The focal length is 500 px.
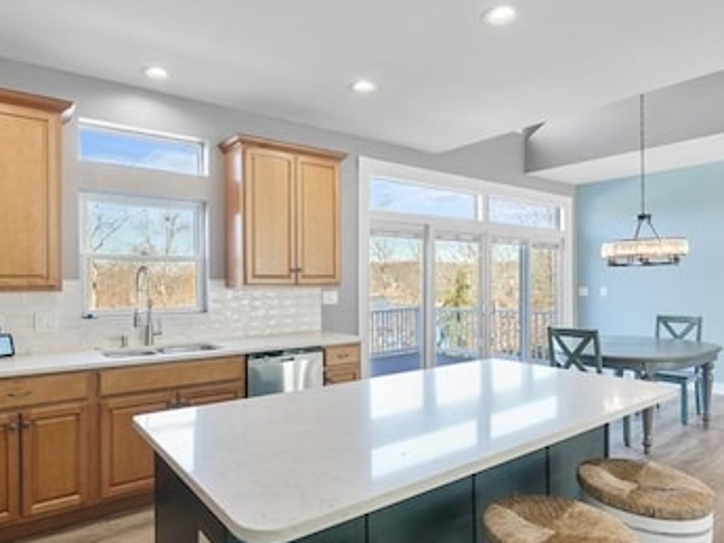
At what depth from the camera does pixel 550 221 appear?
7.16 meters

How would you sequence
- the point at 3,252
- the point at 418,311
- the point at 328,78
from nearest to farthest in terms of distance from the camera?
the point at 3,252
the point at 328,78
the point at 418,311

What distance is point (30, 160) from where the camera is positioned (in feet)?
8.85

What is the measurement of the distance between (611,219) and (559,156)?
145 centimetres

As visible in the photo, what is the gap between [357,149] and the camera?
4.66 m

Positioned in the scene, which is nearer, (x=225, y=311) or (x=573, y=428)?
(x=573, y=428)

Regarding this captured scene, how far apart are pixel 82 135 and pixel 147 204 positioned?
0.60 meters

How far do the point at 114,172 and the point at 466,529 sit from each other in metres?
2.97

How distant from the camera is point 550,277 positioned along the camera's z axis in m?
7.14

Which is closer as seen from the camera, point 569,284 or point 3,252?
point 3,252

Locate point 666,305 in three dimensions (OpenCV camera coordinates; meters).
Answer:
(3.75, 0.44, 6.64)

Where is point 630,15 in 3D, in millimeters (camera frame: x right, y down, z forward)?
(1303, -1257, 2660)

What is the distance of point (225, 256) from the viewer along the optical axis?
370 centimetres

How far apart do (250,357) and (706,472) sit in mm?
3264

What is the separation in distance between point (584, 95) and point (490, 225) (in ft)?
7.99

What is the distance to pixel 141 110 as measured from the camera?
337cm

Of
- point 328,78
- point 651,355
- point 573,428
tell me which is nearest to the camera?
point 573,428

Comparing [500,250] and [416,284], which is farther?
[500,250]

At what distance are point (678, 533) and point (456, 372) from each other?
42.7 inches

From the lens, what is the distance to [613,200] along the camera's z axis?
23.3 ft

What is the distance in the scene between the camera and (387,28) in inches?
106

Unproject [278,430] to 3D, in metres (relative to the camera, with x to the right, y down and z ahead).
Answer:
(-0.27, 0.50, 1.53)

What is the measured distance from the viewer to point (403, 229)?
5150 millimetres
